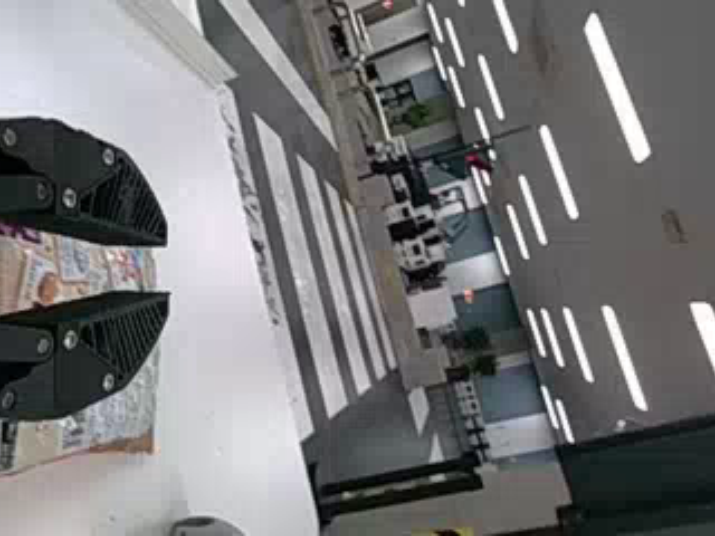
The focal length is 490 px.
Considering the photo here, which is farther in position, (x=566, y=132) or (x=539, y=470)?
(x=566, y=132)

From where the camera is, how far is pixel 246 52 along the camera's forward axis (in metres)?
3.80

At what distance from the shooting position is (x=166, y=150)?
0.56m

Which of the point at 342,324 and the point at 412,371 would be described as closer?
the point at 342,324

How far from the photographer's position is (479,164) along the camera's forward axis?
21.614 feet

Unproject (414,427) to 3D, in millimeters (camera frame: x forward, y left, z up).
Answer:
(6424, -730, -2092)

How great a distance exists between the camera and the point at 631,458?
57.34 inches

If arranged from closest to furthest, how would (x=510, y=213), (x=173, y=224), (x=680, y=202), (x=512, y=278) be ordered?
(x=173, y=224) < (x=680, y=202) < (x=510, y=213) < (x=512, y=278)

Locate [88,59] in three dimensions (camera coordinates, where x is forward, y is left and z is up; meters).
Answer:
(0.455, 0.266, 0.206)

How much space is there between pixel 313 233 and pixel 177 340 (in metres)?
3.77

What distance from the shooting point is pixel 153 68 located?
58.3 cm

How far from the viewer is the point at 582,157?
5.41 m

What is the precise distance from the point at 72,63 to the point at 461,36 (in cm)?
1114.9

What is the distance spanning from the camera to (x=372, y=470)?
3875 millimetres

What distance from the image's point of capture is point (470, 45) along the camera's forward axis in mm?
9612

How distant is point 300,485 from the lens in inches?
25.81

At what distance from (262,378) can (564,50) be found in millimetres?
5439

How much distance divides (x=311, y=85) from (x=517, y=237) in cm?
652.1

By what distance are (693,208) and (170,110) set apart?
12.575 feet

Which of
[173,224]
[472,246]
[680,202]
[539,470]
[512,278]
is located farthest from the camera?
[472,246]

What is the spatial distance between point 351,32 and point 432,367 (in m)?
5.89

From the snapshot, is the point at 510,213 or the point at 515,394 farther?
the point at 515,394

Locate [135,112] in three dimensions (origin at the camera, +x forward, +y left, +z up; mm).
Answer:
(514, 245, 171)
